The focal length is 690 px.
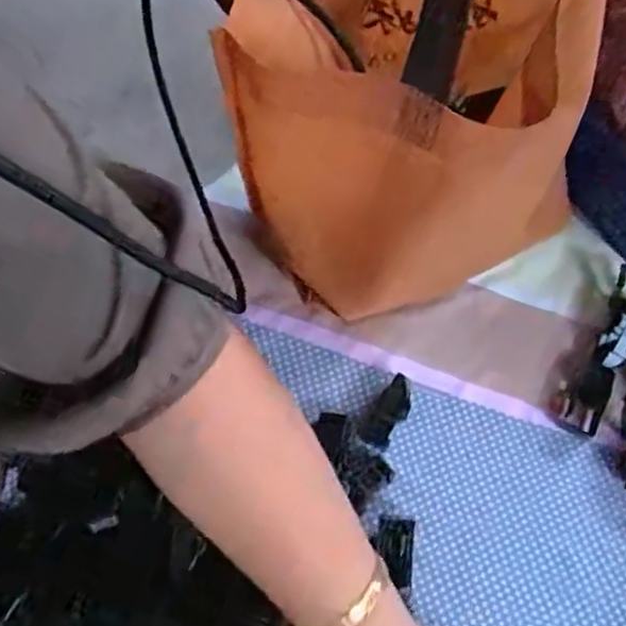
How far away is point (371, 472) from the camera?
454 millimetres

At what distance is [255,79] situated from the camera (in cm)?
29.4

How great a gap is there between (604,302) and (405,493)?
0.672ft

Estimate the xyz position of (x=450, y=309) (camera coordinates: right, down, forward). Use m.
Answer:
(0.101, -0.002, 0.495)

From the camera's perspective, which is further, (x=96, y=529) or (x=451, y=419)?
(x=451, y=419)

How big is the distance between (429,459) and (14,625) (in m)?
0.256

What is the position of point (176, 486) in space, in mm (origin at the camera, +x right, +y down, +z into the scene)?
(-61, 79, 331)

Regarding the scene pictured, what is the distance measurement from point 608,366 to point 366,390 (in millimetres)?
170

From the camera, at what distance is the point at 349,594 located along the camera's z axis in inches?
12.80

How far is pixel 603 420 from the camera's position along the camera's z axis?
1.504 feet

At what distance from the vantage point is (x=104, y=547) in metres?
0.409

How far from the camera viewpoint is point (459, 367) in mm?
484

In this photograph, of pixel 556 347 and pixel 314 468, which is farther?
pixel 556 347

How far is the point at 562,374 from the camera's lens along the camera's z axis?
0.471 metres

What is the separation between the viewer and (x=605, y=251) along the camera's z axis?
518 millimetres

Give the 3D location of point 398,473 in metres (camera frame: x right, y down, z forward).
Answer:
(0.057, 0.105, 0.454)

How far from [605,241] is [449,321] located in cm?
14.6

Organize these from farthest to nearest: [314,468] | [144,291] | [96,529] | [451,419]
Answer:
[451,419]
[96,529]
[314,468]
[144,291]

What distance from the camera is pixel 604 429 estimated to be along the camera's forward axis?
457 millimetres

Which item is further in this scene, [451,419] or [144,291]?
[451,419]

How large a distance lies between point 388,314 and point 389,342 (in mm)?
22

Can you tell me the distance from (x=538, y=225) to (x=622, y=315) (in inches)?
3.63

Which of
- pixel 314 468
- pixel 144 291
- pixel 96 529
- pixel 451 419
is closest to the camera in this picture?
pixel 144 291
